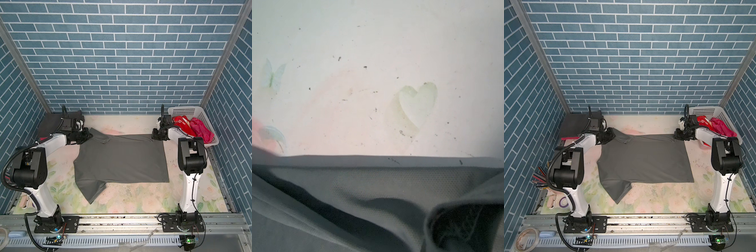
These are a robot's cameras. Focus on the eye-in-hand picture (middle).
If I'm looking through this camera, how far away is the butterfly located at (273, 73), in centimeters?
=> About 26.8 centimeters.
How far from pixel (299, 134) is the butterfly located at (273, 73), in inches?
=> About 3.3 inches.
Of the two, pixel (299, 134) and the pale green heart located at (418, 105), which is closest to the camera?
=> The pale green heart located at (418, 105).
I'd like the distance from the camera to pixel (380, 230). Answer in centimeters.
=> About 15.4 centimeters.
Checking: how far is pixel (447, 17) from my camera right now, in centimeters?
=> About 13.7 centimeters.
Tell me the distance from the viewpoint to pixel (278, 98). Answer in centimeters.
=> About 25.7 centimeters.
